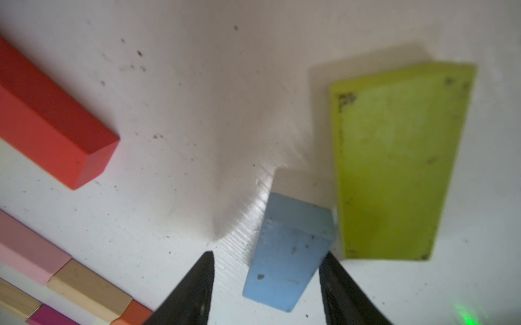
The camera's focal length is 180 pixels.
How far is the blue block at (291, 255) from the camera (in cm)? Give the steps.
Actual size ≈ 2.8 cm
Edges: (256, 244), (319, 264)
Apparent size = √((319 - 256)² + (264 - 244)²) = 66 px
Distance = focal length × actual size / apparent size = 180 × 2.8 / 66 = 7.6 cm
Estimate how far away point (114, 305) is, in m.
0.157
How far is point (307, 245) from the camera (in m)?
0.075
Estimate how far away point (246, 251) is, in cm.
10.5
